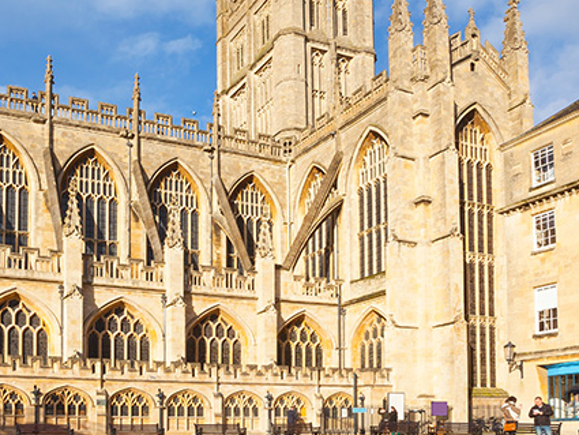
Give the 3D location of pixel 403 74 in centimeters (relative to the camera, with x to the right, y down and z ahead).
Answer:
(487, -612, 3948)

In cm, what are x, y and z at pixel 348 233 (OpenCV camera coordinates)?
(271, 76, 4291)

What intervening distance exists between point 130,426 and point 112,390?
1.40 metres

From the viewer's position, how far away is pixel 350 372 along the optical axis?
3766 centimetres

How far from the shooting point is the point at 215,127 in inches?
1812

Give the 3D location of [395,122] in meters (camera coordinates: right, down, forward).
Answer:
(4.48, -4.04, 39.10)

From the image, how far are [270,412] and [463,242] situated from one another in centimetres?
1063

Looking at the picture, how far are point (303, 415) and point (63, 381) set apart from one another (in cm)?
1022

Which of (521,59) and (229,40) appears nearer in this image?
(521,59)

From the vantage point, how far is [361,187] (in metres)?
42.9

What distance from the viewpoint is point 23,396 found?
3093cm

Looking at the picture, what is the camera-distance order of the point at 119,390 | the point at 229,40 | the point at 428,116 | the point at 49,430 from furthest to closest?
the point at 229,40 > the point at 428,116 > the point at 119,390 > the point at 49,430

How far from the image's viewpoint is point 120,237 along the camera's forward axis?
42.3 metres

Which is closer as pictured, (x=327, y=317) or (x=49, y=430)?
(x=49, y=430)

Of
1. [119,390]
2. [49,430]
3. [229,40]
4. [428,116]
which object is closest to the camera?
[49,430]

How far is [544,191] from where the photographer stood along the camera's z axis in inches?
1301

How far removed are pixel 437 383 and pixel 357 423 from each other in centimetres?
351

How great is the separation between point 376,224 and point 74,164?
46.3 ft

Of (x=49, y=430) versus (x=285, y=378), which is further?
(x=285, y=378)

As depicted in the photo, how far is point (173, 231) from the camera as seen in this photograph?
3736 cm

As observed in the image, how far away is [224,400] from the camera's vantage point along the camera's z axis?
3499 cm

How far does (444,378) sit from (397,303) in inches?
139

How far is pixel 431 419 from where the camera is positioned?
34841mm
